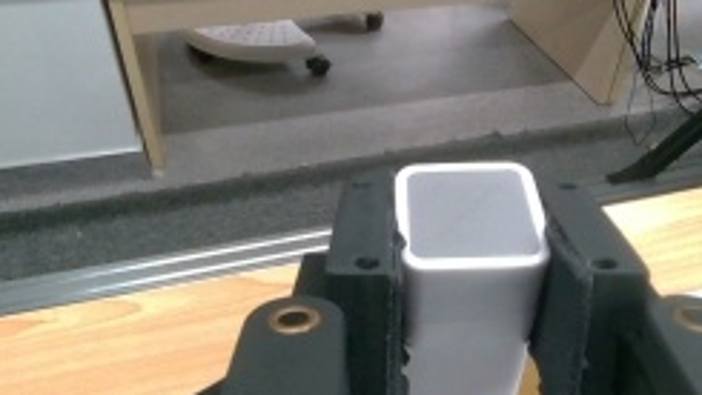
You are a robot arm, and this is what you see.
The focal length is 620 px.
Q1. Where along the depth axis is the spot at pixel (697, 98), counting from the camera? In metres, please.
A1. Approximately 1.70 meters.

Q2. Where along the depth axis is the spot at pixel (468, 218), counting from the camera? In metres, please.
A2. Approximately 0.11 meters.

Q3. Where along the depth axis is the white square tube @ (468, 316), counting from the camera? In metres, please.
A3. Approximately 0.09 meters.

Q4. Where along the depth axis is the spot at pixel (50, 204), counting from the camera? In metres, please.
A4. Approximately 1.35 meters.

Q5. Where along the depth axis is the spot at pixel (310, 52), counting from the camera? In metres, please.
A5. Approximately 1.71 meters.

